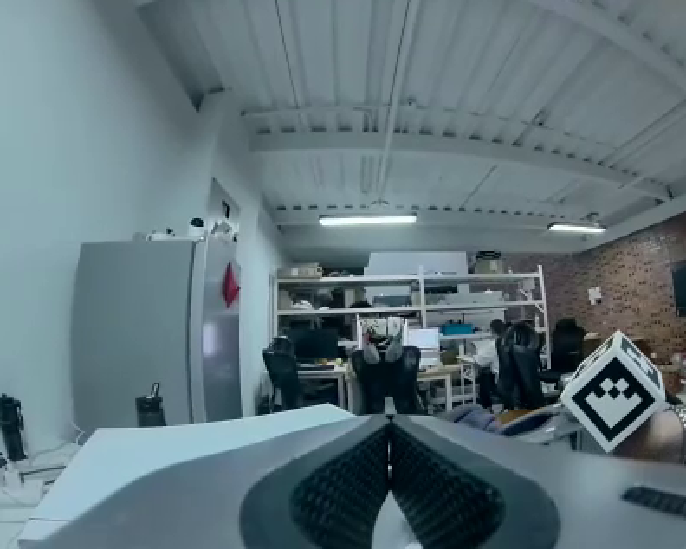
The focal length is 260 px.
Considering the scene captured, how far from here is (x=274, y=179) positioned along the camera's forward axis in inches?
119.39

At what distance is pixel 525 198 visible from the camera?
10.070ft

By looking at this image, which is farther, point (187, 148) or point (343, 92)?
point (343, 92)

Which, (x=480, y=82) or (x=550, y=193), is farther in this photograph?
(x=550, y=193)

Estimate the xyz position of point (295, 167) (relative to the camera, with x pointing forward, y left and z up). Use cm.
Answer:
(280.7, 54.0, 117.9)

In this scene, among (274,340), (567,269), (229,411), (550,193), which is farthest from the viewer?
(567,269)

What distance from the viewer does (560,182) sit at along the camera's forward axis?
254.5cm

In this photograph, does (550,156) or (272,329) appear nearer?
(550,156)

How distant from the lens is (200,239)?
874 millimetres

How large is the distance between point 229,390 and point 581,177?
3650mm

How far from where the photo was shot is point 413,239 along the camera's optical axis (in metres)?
3.845

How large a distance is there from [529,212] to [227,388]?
4394 mm

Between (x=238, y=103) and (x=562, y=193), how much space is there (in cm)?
393.0

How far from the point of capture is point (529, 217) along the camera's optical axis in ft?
11.537

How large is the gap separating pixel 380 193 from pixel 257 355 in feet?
7.601

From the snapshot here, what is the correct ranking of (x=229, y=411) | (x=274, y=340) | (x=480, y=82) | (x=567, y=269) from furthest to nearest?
(x=567, y=269) → (x=274, y=340) → (x=480, y=82) → (x=229, y=411)

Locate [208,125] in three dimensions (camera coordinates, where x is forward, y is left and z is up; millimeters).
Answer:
(1653, 962, 1038)

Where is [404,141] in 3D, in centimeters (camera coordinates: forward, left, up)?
(218.0, -52.3, 121.2)

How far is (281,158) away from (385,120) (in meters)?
1.152

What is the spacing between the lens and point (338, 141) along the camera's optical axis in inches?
86.94

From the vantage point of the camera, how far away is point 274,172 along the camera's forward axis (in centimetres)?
290.1

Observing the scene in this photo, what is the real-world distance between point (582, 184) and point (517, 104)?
73.87 inches

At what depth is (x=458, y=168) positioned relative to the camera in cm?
265.2
